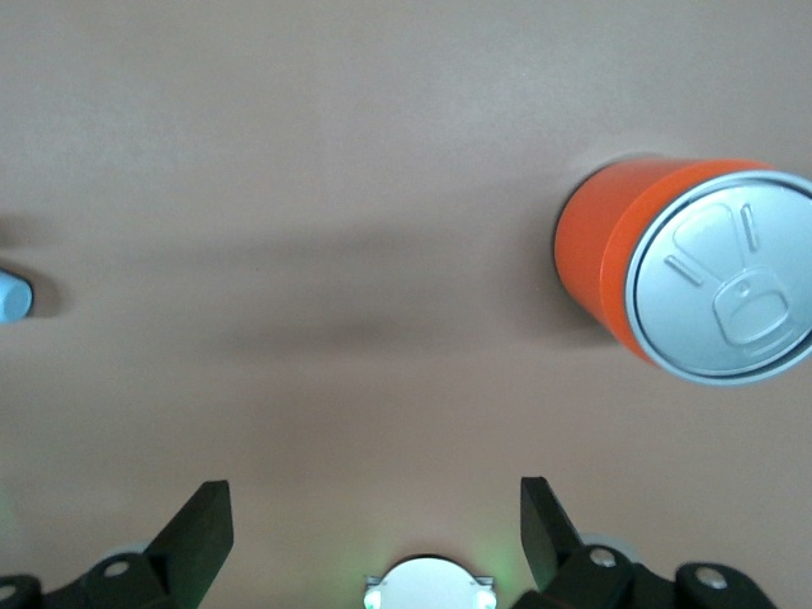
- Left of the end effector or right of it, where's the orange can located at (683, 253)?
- Right.
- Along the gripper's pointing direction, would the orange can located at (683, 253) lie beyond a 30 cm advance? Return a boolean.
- False
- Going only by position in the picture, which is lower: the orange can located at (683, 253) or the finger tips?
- The finger tips.
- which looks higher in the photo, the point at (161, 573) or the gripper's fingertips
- The gripper's fingertips.
